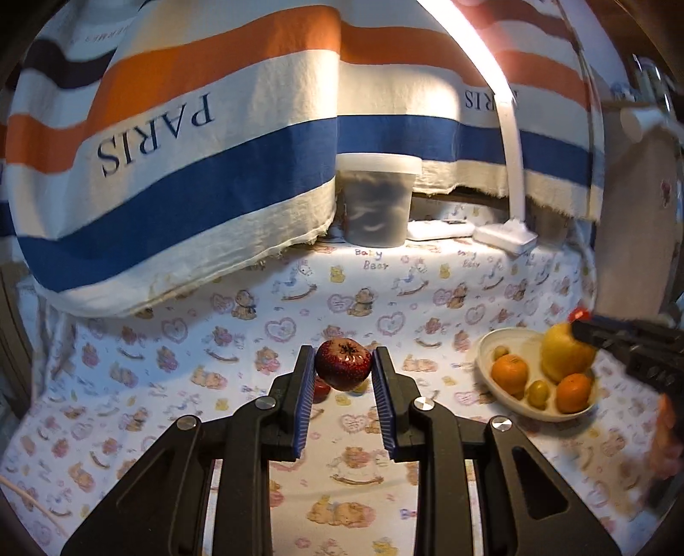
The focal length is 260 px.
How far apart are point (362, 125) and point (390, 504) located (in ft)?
1.355

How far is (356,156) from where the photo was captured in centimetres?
25.2

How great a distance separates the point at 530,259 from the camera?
329mm

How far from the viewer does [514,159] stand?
0.289m

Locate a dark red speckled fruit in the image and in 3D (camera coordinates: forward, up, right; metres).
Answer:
(343,370), at (0.107, -0.036, 0.001)

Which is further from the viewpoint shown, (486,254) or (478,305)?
(478,305)

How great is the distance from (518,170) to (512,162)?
0.015 meters

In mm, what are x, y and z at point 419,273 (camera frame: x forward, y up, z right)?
(296, 14, 92)

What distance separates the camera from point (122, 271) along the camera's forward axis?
0.614 ft

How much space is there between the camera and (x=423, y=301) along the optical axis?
1.031 feet

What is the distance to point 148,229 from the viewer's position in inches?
7.44

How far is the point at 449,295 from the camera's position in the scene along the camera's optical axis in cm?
31.8

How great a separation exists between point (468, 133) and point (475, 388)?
1.276 ft

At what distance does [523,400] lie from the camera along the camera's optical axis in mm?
232

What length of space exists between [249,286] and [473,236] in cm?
31.6

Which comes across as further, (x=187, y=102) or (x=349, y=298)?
(x=349, y=298)

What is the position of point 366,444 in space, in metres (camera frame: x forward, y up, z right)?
(0.208, -0.145, 0.024)

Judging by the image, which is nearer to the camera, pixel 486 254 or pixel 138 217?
pixel 138 217
